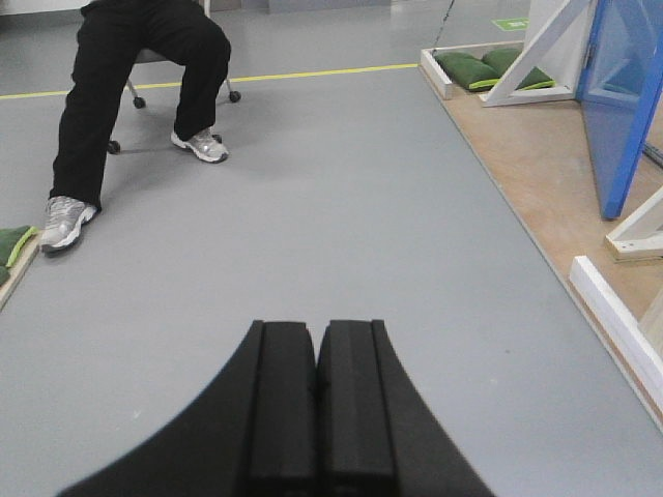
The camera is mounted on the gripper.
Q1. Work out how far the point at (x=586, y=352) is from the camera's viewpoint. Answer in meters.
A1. About 1.199m.

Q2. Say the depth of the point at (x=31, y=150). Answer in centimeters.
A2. About 234.3cm.

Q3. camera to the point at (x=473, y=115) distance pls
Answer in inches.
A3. About 89.5in.

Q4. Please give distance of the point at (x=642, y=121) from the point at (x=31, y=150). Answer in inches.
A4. About 92.6in.

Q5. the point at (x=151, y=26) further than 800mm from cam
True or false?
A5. True.

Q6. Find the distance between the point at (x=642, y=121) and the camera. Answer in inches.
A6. About 53.5in.

